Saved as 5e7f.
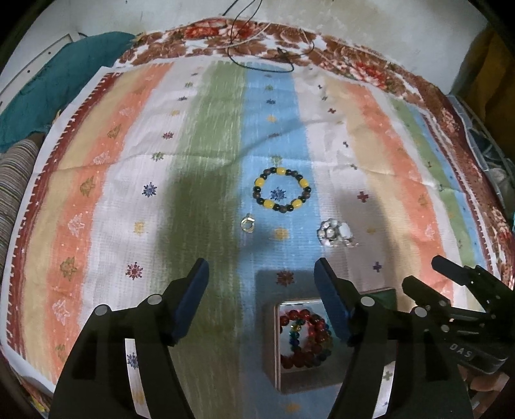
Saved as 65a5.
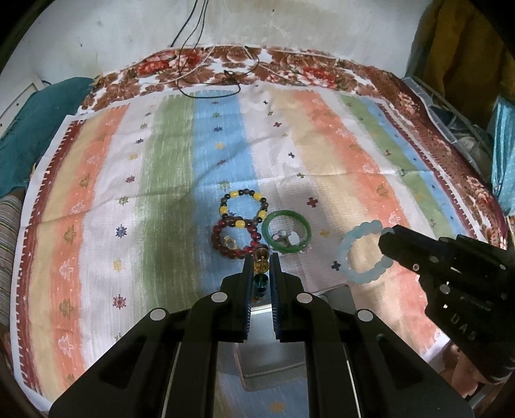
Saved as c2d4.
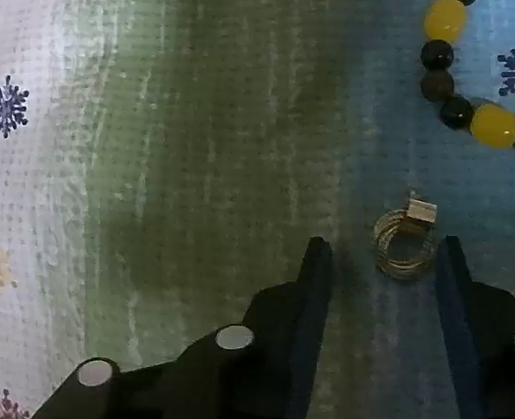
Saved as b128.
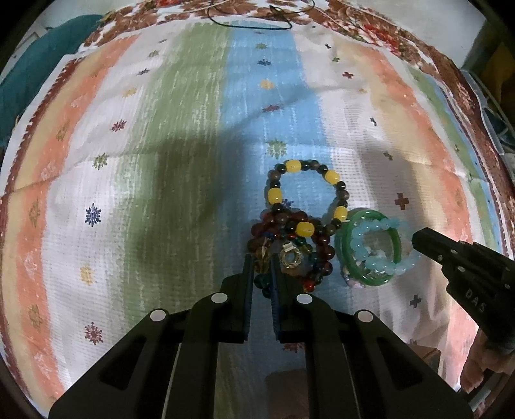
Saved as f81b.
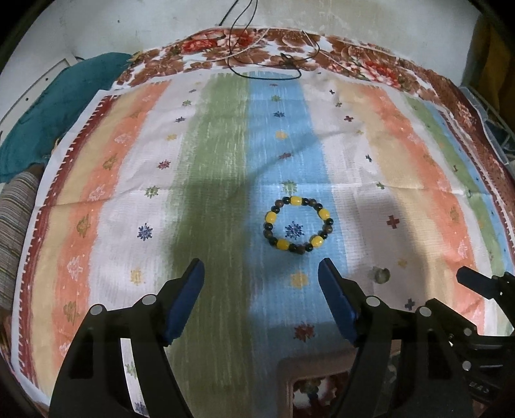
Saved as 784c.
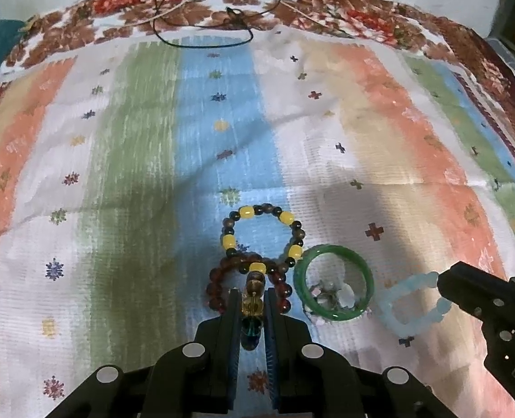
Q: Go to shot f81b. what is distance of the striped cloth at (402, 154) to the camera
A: The camera is 0.300 metres from the striped cloth at (402, 154).
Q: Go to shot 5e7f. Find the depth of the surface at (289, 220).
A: Estimated at 0.263 metres.
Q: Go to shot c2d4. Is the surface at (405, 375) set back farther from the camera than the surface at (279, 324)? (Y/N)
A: Y
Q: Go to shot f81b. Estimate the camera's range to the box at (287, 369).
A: It's 0.151 metres away.
